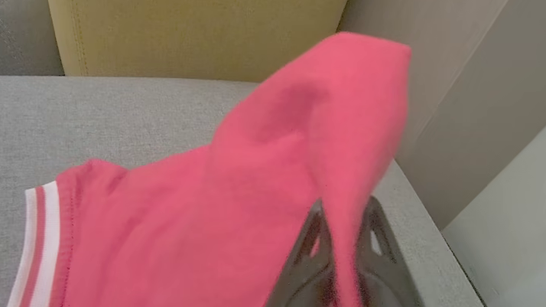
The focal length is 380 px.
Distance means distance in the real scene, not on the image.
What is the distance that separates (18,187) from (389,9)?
36.9 centimetres

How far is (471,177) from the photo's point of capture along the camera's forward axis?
1.647ft

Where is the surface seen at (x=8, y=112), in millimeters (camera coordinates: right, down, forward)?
(-181, -27, 293)

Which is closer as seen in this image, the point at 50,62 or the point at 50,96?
the point at 50,96

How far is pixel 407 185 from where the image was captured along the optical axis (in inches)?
13.77

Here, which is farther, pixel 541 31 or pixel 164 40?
pixel 164 40

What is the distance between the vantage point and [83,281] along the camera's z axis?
199 millimetres

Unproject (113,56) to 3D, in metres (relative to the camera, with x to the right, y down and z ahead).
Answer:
(-0.157, -0.097, 0.417)

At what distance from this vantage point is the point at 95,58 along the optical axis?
42.0cm

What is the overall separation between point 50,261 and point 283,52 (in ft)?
1.07

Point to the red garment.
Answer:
(180, 269)

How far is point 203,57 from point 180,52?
2.4cm

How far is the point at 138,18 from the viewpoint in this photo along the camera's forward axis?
38.7 centimetres

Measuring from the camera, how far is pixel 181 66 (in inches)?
17.05

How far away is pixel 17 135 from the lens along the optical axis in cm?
27.9

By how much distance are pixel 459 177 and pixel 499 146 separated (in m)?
0.07

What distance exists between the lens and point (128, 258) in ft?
0.64
